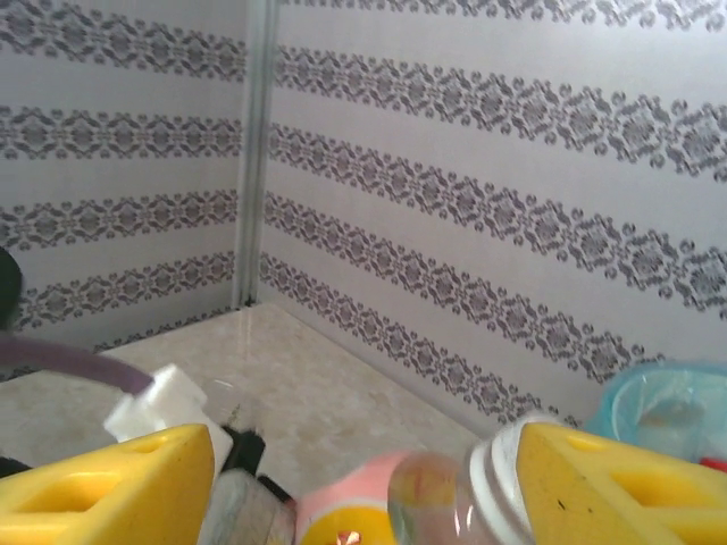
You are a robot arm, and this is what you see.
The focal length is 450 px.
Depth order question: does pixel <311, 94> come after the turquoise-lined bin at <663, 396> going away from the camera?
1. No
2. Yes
2. Yes
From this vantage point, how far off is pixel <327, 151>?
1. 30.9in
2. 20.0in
1. 30.9in
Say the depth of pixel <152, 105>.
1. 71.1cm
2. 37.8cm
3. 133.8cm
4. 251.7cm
1. 71.1cm
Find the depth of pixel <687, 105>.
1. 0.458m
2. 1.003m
1. 0.458m
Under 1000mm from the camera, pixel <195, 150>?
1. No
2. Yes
2. Yes
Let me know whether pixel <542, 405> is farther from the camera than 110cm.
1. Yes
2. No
2. No
